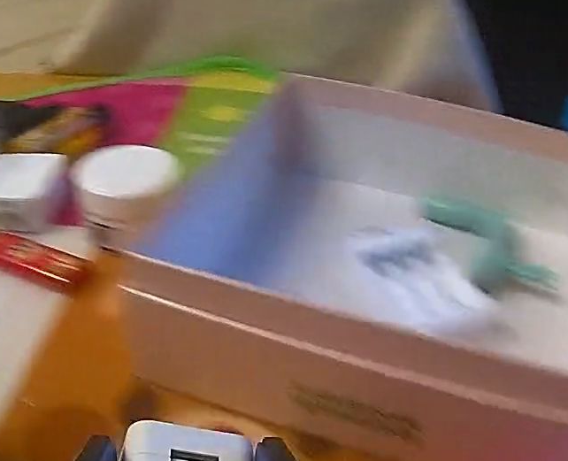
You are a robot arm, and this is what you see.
Q: So how far away from us is the pink box at (359,350) in this picture, in centimeters? Answer in JSON.
A: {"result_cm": 22.3}
Q: The spot at (86,308) is how far from the camera, in centimeters? Answer in JSON.
A: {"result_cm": 31.0}
Q: between the spot at (327,441) and the spot at (523,403) which is further from camera
Answer in JSON.
A: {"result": "spot at (327,441)"}
Q: Checking: how far is the pink box at (359,350) from the spot at (221,238), in centimeters? Answer in JSON.
A: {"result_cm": 12.2}
